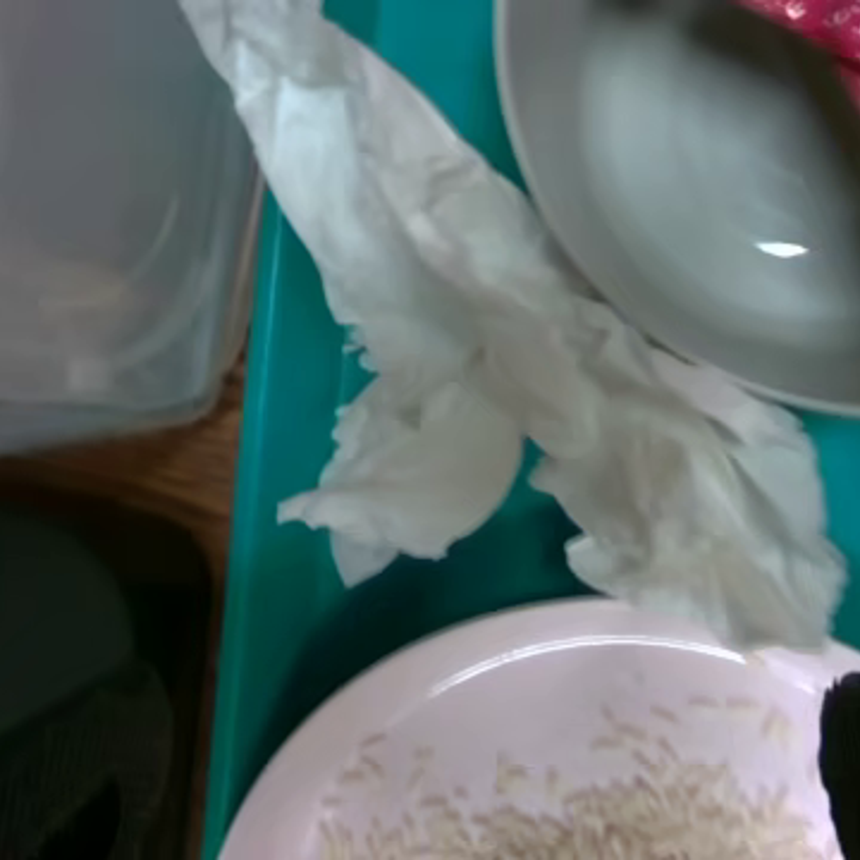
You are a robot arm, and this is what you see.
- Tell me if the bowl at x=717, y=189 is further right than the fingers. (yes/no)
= yes
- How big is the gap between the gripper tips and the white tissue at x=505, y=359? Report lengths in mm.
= 58
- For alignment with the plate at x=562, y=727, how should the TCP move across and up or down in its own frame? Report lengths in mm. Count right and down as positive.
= +15, +60
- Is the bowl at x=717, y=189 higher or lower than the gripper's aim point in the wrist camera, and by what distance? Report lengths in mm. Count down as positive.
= -47
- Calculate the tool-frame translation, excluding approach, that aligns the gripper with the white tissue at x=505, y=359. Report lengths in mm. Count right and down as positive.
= +2, -26
